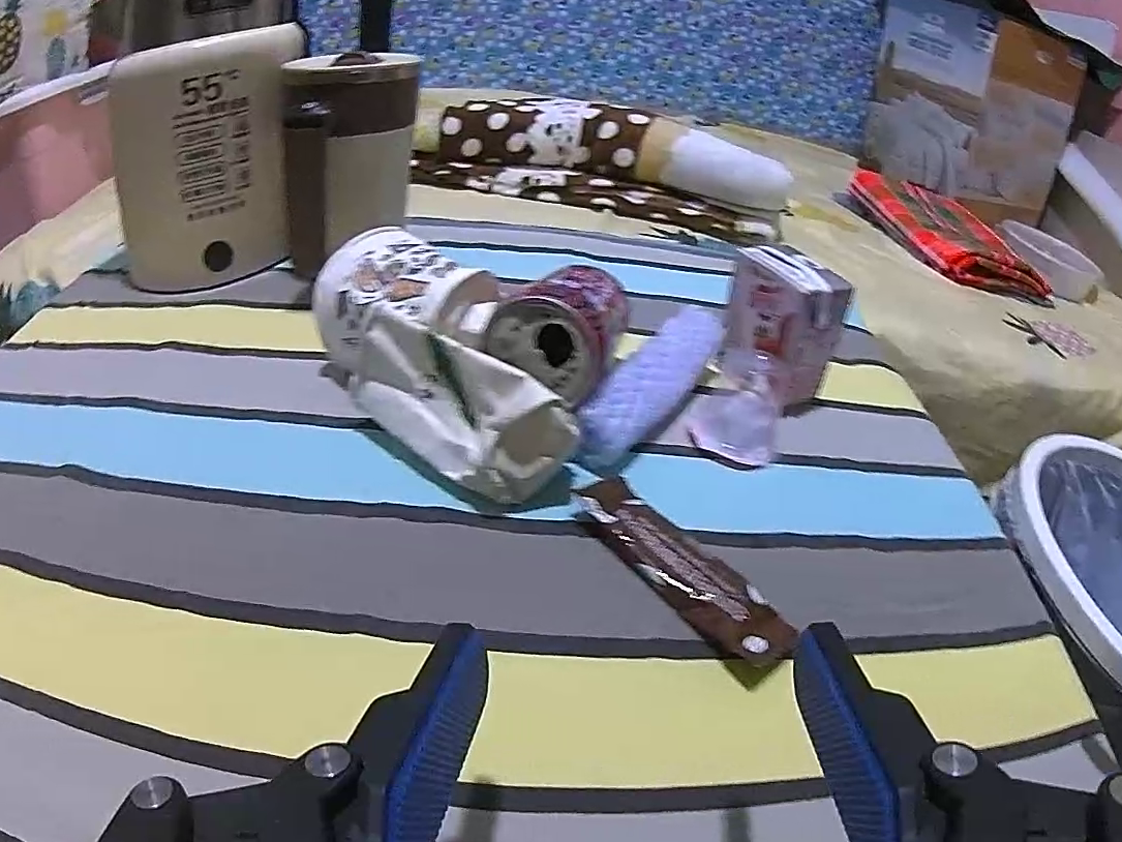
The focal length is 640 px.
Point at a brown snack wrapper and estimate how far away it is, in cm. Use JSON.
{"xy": [681, 565], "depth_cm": 21.6}
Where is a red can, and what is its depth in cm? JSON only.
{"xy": [565, 327], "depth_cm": 23.7}
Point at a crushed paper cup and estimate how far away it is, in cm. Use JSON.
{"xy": [435, 363], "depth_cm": 22.3}
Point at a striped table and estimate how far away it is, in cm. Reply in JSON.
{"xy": [133, 571], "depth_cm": 17.0}
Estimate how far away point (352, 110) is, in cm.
27.8
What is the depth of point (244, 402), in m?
0.250
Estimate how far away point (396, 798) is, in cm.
7.1
